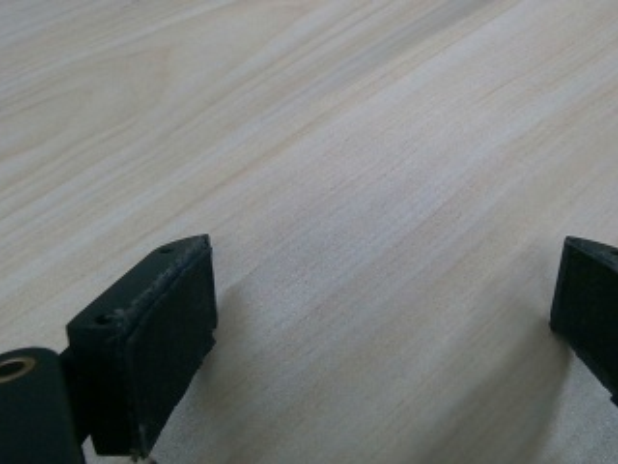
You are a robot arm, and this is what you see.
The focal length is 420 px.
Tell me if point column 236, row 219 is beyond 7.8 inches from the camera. no
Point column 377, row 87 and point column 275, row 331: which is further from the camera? point column 377, row 87
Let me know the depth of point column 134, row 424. around 2.6 inches
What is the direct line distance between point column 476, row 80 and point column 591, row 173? around 2.0 inches
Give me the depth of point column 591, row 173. around 4.9 inches
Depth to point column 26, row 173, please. around 5.7 inches
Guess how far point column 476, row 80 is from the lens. around 5.7 inches
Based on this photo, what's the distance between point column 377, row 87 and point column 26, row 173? around 4.7 inches
